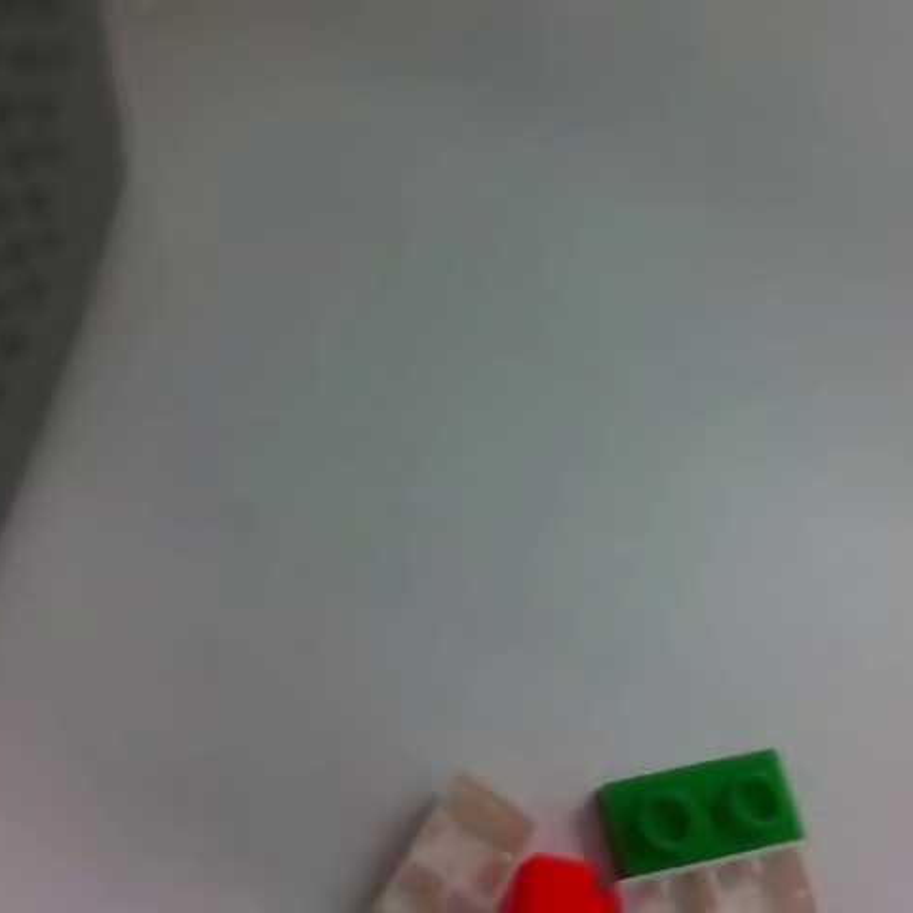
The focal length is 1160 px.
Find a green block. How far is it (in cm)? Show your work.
Pixel: (700, 813)
Endpoints: (608, 832), (790, 794)
Size in the image = sqrt((790 - 608)**2 + (832 - 794)**2) = 186 px
Physical size ~ 3.1 cm
Distance = focal length * physical size / size in the image = 1160 * 3.1 / 186 = 19.3 cm
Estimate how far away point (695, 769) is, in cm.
19.3
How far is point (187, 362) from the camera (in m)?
0.223
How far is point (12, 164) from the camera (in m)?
0.164
